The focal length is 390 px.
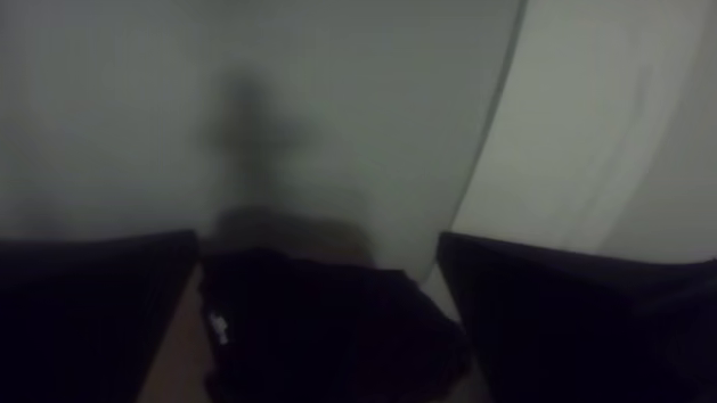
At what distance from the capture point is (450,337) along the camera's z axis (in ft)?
1.468

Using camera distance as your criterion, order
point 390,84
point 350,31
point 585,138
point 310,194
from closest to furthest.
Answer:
1. point 350,31
2. point 390,84
3. point 310,194
4. point 585,138

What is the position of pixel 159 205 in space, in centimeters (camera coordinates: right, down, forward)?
(-38.9, 1.8, 70.1)

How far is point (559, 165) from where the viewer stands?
1.020 metres

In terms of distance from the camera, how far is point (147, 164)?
0.635 metres

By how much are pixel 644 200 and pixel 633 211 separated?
0.245 feet

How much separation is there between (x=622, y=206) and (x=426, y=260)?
0.993 metres

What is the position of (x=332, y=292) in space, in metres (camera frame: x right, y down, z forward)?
(-0.031, 0.113, 0.479)

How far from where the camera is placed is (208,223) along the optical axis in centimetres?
76.9

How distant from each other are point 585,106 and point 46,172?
1.259 meters

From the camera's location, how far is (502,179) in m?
0.967

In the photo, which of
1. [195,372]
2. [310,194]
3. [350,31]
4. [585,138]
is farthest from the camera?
[585,138]

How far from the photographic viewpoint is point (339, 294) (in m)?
0.477

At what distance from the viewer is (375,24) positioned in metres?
0.597

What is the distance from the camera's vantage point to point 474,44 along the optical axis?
0.681 meters

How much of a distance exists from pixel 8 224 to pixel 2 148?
0.706 feet

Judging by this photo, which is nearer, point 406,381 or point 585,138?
point 406,381

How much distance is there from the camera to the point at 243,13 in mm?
518

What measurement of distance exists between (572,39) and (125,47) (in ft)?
2.952

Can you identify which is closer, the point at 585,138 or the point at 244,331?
the point at 244,331

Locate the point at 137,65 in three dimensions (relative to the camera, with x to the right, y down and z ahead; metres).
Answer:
(-0.344, -0.204, 0.512)

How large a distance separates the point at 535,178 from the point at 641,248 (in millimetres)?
1232

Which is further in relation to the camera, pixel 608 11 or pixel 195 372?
pixel 608 11
